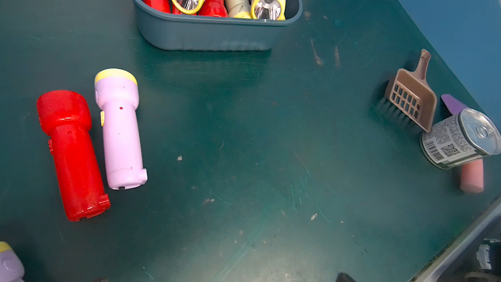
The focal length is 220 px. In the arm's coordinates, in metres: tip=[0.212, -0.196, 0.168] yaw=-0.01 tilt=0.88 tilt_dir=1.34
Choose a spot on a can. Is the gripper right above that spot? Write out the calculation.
Can: at (459, 140)
Spot straight below the gripper: (184, 252)
Gap right in the image ≈ 0.384 m
Gap up in the image ≈ 0.137 m
Image right, in the arm's axes = (cos(yaw), sin(yaw)) = (cos(-0.01), sin(-0.01)) = (1.000, -0.010)
Image up, in the arm's axes = (-sin(yaw), cos(yaw)) = (0.010, 1.000)
Move = gap right * image right + gap up * image up = 0.384 * (1.000, -0.010) + 0.137 * (0.010, 1.000) = (0.385, 0.133) m
New position = tip + move = (0.212, -0.196) + (0.385, 0.133) = (0.597, -0.063) m
Length of the move = sqrt(0.385^2 + 0.133^2) = 0.407 m
Lined up (within 0.02 m)? 0.407 >= 0.02, so no
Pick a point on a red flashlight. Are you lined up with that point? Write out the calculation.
Red flashlight: at (71, 154)
Spot straight below the gripper: (184, 252)
Gap right in the image ≈ -0.114 m
Gap up in the image ≈ 0.080 m
Image right, in the arm's axes = (cos(yaw), sin(yaw)) = (cos(-0.01), sin(-0.01)) = (1.000, -0.010)
Image up, in the arm's axes = (-sin(yaw), cos(yaw)) = (0.010, 1.000)
Move = gap right * image right + gap up * image up = -0.114 * (1.000, -0.010) + 0.080 * (0.010, 1.000) = (-0.113, 0.081) m
New position = tip + move = (0.212, -0.196) + (-0.113, 0.081) = (0.099, -0.115) m
Length of the move = sqrt((-0.113)^2 + 0.081^2) = 0.139 m
Lined up (within 0.02 m)? 0.139 >= 0.02, so no
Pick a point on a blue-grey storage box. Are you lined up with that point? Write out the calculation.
Blue-grey storage box: at (209, 34)
Spot straight below the gripper: (184, 252)
Gap right in the image ≈ 0.013 m
Gap up in the image ≈ 0.246 m
Image right, in the arm's axes = (cos(yaw), sin(yaw)) = (cos(-0.01), sin(-0.01)) = (1.000, -0.010)
Image up, in the arm's axes = (-sin(yaw), cos(yaw)) = (0.010, 1.000)
Move = gap right * image right + gap up * image up = 0.013 * (1.000, -0.010) + 0.246 * (0.010, 1.000) = (0.015, 0.246) m
New position = tip + move = (0.212, -0.196) + (0.015, 0.246) = (0.227, 0.050) m
Length of the move = sqrt(0.015^2 + 0.246^2) = 0.246 m
Lined up (within 0.02 m)? 0.246 >= 0.02, so no
